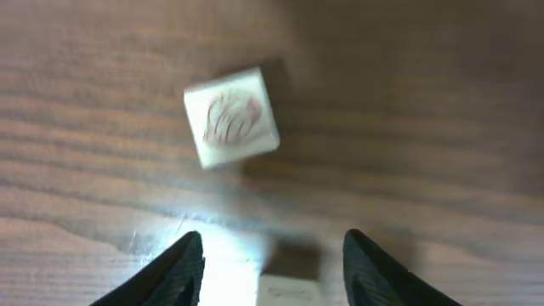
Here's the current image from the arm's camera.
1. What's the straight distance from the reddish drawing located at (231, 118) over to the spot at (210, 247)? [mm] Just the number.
70
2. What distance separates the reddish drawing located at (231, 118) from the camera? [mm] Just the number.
104
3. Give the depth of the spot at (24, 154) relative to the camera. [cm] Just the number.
13.5
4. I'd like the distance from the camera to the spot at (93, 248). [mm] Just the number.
137
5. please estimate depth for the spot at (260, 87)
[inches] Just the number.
4.1
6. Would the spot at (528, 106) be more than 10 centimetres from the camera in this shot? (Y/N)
Y
